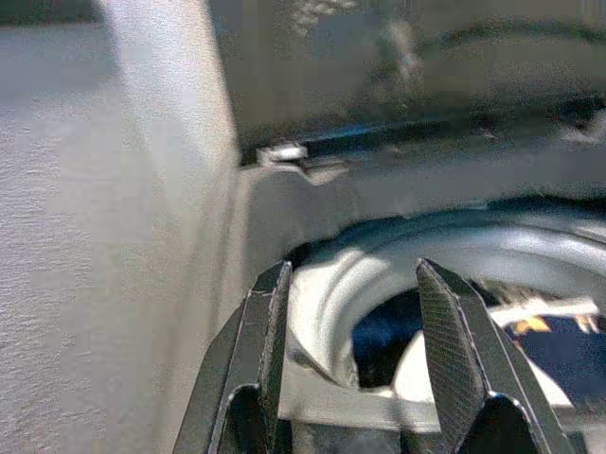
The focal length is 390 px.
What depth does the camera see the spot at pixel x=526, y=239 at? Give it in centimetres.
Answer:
around 48.8 cm
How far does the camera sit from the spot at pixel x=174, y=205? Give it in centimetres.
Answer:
around 59.3 cm
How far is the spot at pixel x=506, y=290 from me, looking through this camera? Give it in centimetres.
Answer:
around 51.5 cm
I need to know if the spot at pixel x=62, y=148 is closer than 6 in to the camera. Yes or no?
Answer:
no
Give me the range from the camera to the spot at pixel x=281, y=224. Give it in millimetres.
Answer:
around 370 mm
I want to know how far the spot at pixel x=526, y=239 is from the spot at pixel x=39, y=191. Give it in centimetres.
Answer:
around 53.0 cm
